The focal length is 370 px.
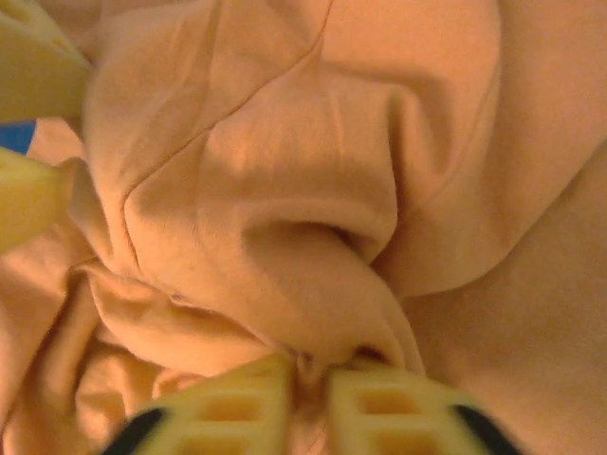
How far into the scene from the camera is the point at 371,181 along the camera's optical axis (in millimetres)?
92

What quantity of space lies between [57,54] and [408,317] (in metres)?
0.136

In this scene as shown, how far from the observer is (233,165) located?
8.8cm

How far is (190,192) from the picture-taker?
0.285ft

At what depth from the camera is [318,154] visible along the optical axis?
0.089 meters

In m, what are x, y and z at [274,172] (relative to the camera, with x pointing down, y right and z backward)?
(-0.013, -0.007, -0.087)

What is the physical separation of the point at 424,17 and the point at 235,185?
0.237 feet

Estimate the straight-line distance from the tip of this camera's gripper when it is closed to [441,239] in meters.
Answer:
0.052

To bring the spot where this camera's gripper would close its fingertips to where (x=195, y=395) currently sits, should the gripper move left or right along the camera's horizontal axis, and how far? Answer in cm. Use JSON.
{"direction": "left", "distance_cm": 2.1}

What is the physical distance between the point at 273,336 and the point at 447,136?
0.069m

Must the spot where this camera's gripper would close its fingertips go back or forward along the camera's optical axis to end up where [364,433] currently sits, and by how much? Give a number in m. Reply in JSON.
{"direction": "back", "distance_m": 0.036}

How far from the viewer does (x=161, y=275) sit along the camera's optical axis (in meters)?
0.086

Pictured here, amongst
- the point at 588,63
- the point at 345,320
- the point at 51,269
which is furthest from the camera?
the point at 51,269

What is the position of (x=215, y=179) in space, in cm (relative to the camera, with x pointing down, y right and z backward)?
(-1.1, -2.1, -8.8)

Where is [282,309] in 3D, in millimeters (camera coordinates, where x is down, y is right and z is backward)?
(17, -5, -79)

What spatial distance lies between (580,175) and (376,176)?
7.0cm

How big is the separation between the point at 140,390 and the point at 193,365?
55 millimetres

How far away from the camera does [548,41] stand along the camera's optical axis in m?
0.108

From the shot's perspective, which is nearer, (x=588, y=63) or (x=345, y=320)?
(x=345, y=320)

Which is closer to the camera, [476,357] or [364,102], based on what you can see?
[364,102]

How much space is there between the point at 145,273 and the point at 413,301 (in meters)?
0.086

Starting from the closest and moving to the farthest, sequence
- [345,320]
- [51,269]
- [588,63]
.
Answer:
[345,320], [588,63], [51,269]

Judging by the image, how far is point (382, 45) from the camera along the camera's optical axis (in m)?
0.107

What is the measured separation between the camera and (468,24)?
0.328 ft

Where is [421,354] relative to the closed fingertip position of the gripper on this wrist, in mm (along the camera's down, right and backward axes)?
(9, 39, -34)

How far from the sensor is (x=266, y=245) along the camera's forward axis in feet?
0.265

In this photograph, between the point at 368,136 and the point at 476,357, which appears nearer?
the point at 368,136
